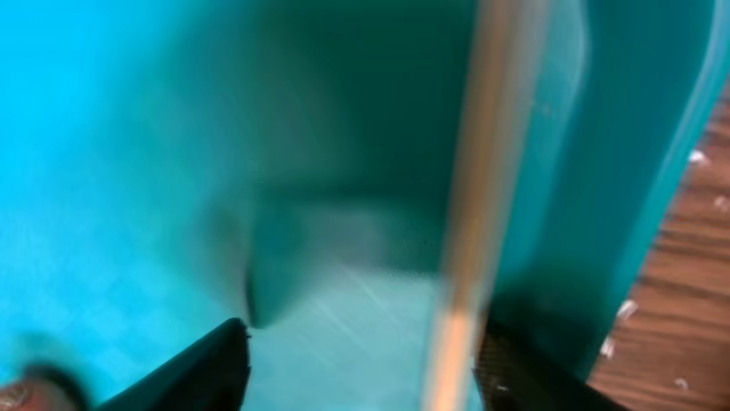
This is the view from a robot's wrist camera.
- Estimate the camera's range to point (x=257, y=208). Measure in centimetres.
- 9.1 cm
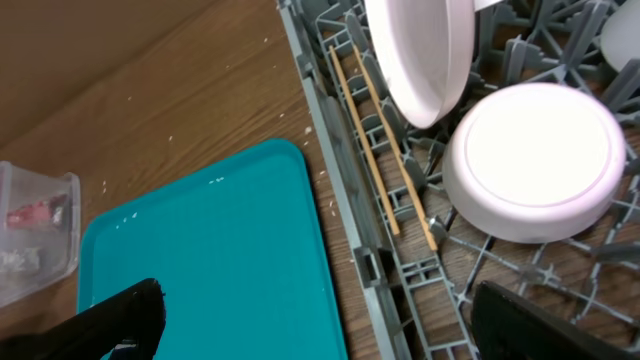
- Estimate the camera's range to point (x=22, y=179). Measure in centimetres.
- 51.2 cm
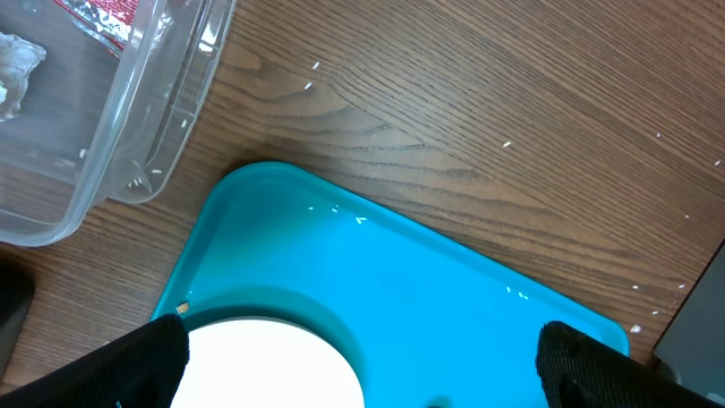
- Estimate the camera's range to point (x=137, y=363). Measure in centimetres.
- 7.5 cm
